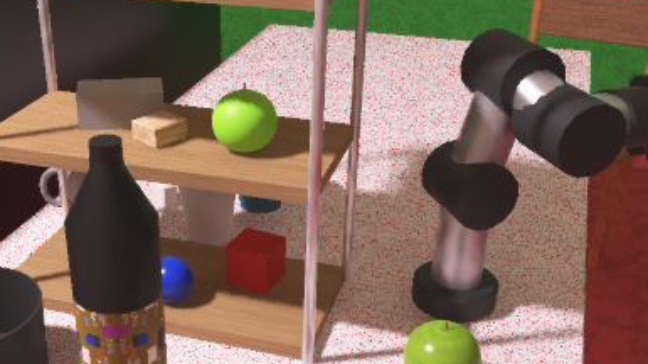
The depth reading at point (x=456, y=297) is 1067 mm.
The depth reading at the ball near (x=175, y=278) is 1027 mm.
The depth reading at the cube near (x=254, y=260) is 1067 mm.
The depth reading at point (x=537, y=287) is 1165 mm.
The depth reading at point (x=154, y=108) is 1034 mm.
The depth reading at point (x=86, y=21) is 1663 mm.
